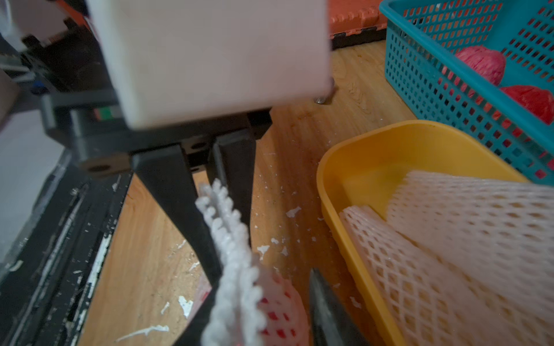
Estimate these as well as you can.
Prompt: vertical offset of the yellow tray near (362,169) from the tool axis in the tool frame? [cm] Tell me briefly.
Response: Move 2.3 cm down.

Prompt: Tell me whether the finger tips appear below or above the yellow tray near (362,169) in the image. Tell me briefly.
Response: The finger tips appear below the yellow tray near (362,169) in the image.

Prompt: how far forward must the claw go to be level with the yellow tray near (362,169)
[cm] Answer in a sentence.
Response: The gripper's remaining advance to be level with the yellow tray near (362,169) is 15.7 cm.

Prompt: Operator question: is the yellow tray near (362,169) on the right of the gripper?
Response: Yes

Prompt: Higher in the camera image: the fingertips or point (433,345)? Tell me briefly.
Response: In the camera image, the fingertips appear higher than point (433,345).

